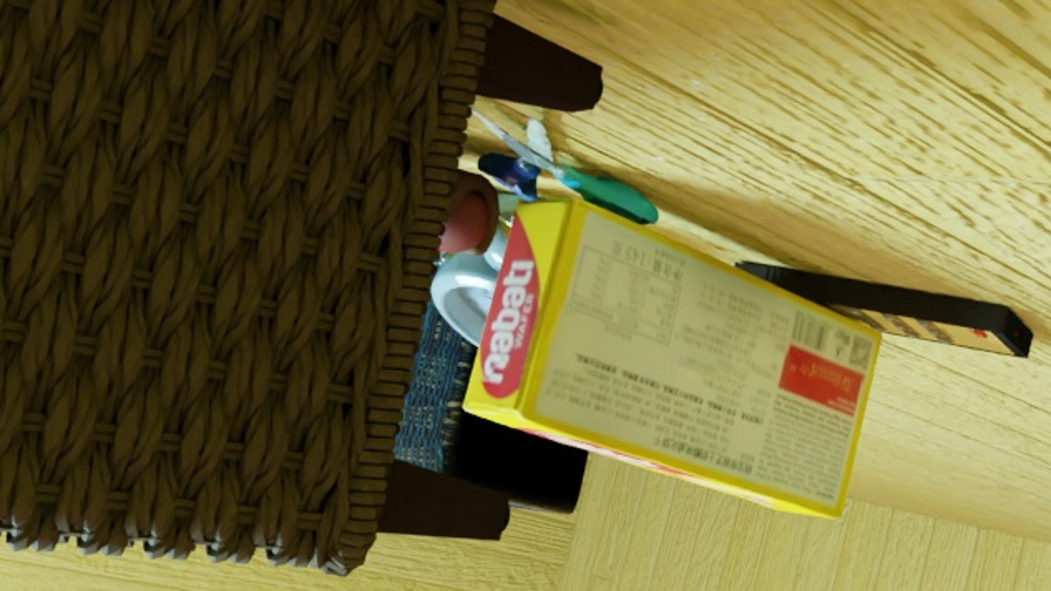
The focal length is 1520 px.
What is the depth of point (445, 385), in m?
0.833
